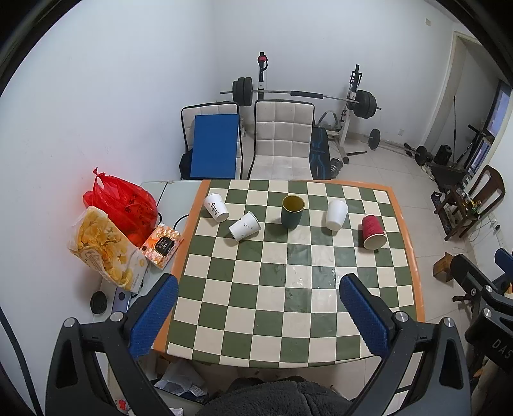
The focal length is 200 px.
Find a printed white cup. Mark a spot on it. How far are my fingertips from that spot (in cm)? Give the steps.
Where the fingertips would meet: at (257, 268), depth ~ 13.1 cm
Printed white cup: at (216, 207), depth ~ 67.0 cm
Forward = object depth - fingertip depth = 67.0 - 13.1 = 53.9 cm
Right of the fingertips ~ -14.1 cm
Down from the fingertips ~ -6.8 cm
Straight-line distance = sqrt(forward**2 + right**2 + down**2) = sqrt(53.9**2 + (-14.1)**2 + (-6.8)**2) = 56.1 cm
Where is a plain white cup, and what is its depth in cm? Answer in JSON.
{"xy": [336, 214], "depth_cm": 64.0}
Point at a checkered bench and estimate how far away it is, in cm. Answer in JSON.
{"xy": [289, 336], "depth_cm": 47.4}
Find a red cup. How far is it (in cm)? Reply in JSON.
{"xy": [373, 231], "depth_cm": 57.9}
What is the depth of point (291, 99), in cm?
194.5
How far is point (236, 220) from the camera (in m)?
0.709
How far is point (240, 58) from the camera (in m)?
1.609
